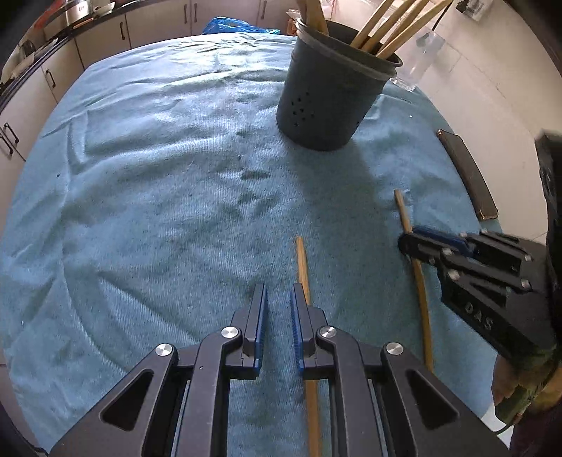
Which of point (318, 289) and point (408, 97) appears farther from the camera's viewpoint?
point (408, 97)

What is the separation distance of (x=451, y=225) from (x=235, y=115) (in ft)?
0.846

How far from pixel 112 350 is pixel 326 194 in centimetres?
19.6

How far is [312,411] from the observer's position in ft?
0.340

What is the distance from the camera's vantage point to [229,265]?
13.3 cm

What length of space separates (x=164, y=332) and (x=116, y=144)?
6.70 inches

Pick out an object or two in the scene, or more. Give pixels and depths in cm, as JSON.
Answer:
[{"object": "thin stick", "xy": [305, 271], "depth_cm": 13.9}]

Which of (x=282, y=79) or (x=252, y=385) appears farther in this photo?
(x=282, y=79)

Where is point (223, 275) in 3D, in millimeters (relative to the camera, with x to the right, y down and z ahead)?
(-34, 25, 130)

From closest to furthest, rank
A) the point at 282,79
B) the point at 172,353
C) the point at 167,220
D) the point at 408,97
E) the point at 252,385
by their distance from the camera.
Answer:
the point at 172,353
the point at 252,385
the point at 167,220
the point at 282,79
the point at 408,97

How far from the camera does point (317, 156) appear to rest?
0.178m

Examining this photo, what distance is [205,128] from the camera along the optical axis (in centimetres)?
16.9

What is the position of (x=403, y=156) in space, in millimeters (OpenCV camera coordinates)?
(142, -88, 205)

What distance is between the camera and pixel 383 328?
0.134m

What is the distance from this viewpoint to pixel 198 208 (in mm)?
141

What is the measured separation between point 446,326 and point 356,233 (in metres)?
0.130

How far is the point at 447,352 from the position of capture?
133 millimetres

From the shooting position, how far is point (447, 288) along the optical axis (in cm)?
8.9
